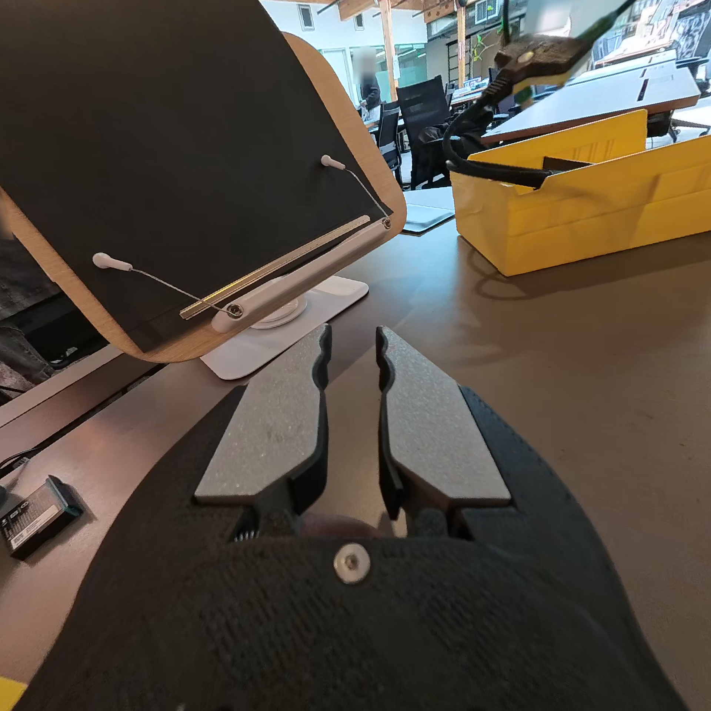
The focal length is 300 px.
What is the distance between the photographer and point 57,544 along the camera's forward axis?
213 millimetres

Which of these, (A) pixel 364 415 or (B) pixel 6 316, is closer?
(A) pixel 364 415

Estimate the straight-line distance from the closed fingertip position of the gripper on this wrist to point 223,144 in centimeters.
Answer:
23.1

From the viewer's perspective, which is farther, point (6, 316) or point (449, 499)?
point (6, 316)

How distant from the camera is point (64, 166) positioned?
0.664ft

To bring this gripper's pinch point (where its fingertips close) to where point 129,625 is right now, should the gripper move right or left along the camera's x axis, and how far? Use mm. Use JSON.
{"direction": "left", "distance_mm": 32}

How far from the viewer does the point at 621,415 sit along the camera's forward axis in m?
0.192

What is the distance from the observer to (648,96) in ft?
4.197

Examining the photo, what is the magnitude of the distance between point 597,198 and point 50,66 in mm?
462

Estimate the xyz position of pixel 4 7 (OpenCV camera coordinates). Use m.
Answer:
(-0.240, -0.239, 0.205)

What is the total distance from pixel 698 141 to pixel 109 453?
1.978 ft

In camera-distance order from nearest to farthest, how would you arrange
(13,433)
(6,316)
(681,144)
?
(681,144) → (13,433) → (6,316)

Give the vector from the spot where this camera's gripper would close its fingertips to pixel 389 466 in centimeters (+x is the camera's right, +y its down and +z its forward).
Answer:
(0.9, 4.1, -8.1)

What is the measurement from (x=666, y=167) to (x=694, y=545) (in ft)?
1.069

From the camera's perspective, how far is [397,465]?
0.232ft

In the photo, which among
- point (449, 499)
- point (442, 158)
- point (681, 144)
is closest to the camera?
point (449, 499)

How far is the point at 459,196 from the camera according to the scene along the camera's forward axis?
425 mm

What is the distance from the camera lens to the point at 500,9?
4.839 metres

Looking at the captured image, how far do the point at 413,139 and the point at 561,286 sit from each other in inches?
83.21

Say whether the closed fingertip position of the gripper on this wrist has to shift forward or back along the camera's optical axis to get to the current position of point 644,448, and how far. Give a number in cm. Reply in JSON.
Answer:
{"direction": "forward", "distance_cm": 2.1}

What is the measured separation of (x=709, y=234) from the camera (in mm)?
326

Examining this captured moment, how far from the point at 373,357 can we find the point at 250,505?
0.238 meters

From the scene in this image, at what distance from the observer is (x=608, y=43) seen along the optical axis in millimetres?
3882

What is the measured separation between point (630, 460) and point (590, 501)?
38mm

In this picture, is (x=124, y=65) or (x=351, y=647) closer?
(x=351, y=647)

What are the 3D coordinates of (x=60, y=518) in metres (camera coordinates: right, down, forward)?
(-0.215, 0.119, 0.218)

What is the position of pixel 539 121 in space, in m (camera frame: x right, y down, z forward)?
(0.886, -1.124, 1.434)
